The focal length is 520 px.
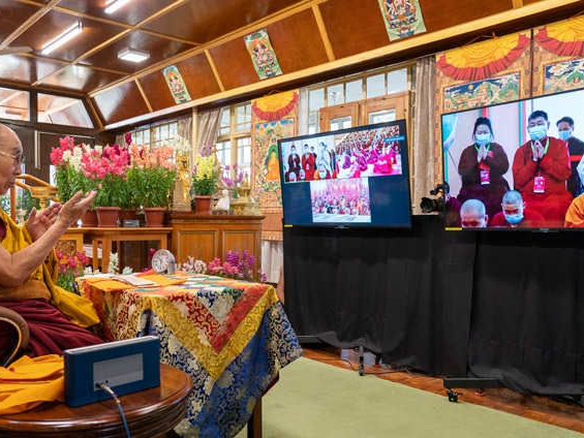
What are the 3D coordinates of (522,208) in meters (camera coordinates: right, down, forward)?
(1.28, -0.06, 2.96)

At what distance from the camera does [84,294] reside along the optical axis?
2.14 m

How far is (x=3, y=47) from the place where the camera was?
6.57m

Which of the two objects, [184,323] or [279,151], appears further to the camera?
[279,151]

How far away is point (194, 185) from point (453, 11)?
101 inches

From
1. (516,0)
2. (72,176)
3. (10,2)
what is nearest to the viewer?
(72,176)

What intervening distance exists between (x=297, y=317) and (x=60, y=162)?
7.33 feet

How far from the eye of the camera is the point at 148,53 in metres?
6.84

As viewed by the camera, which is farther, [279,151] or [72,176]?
[279,151]

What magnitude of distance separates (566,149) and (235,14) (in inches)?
155

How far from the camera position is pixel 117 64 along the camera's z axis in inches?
290

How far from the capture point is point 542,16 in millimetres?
3940

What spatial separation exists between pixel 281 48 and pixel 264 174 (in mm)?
1496

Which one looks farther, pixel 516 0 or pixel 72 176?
pixel 516 0

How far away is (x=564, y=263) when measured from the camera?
2888 millimetres

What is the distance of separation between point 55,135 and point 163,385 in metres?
8.77

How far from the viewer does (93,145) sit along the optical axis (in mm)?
9371

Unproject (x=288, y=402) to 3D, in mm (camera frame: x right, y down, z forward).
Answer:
(-20, 1012, 2849)

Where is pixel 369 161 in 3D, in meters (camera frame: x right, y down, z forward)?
(0.55, -0.41, 3.73)

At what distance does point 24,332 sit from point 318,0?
14.9 feet

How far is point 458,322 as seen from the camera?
3.27m

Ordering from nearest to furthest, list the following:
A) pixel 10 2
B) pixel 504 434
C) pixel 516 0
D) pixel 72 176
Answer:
pixel 504 434, pixel 72 176, pixel 516 0, pixel 10 2

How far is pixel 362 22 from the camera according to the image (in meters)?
4.99
